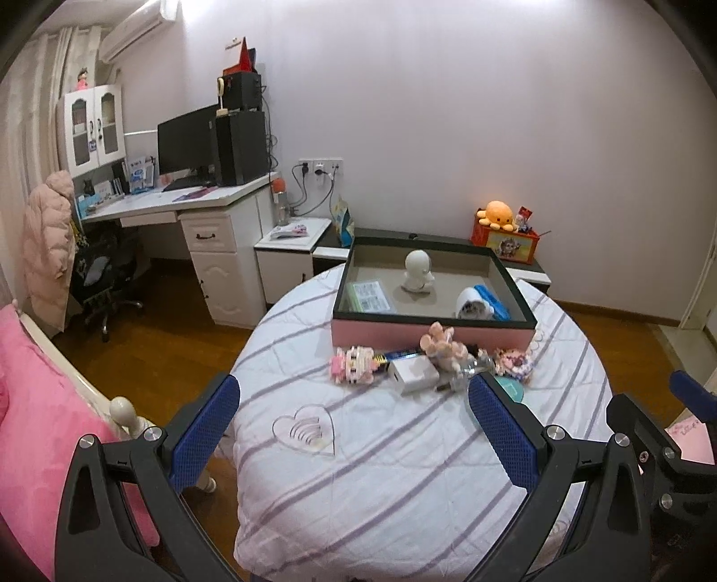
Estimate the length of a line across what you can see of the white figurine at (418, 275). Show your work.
Physical size ~ 7.2 cm
Edges: (416, 293), (422, 250)
Apparent size = sqrt((422 - 416)**2 + (293 - 250)**2) = 43 px
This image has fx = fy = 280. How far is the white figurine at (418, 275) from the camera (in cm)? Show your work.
Distance from the camera = focal length * physical size / apparent size = 280 * 7.2 / 43 = 46.9 cm
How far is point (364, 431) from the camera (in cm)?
26.0
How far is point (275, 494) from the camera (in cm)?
20.4
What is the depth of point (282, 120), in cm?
125.1
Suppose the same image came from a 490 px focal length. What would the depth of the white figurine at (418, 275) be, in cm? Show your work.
Distance from the camera = focal length * physical size / apparent size = 490 * 7.2 / 43 = 82.0 cm
